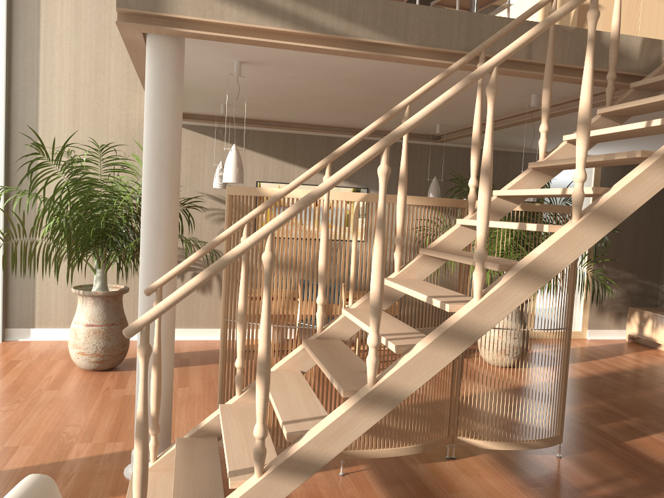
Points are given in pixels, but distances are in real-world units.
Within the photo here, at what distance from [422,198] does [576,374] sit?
11.7ft

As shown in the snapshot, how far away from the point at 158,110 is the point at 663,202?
7181 millimetres

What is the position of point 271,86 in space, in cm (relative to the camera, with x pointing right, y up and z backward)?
(-47, 128, -459)

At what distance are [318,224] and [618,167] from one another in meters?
5.89

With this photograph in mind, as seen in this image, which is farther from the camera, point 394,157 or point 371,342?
point 394,157

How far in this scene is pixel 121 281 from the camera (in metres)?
6.30

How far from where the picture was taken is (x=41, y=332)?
20.2 ft

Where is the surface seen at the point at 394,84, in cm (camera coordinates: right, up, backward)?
(46, 121, -428)

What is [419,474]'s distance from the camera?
11.3ft

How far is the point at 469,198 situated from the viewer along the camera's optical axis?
10.8 ft

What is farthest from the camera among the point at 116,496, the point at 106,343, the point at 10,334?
the point at 10,334

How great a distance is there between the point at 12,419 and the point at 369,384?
9.71 ft

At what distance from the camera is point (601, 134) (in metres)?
3.04

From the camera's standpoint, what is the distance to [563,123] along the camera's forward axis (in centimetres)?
516

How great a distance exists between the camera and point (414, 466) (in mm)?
3556

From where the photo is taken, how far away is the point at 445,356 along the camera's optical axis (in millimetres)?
2274

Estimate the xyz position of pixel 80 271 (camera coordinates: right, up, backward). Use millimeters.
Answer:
(-2673, -241, -6198)

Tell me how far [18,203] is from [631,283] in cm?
754

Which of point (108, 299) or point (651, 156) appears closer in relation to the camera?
point (651, 156)

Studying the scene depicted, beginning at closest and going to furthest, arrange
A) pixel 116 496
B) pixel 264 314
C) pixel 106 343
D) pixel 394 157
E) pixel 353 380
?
1. pixel 264 314
2. pixel 353 380
3. pixel 116 496
4. pixel 106 343
5. pixel 394 157

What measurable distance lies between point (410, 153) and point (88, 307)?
395cm

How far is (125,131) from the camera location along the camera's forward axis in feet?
20.3
